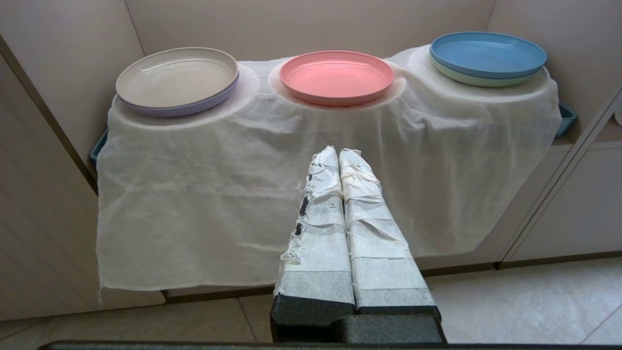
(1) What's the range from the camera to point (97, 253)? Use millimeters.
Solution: approximately 487 millimeters
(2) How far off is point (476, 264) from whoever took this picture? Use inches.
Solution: approximately 31.0 inches
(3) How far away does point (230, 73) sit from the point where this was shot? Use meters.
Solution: approximately 0.552 meters
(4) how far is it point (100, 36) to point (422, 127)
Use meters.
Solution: approximately 0.556 meters
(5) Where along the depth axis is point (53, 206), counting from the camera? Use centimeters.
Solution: approximately 48.8 centimeters
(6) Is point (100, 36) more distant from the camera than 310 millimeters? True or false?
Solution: true
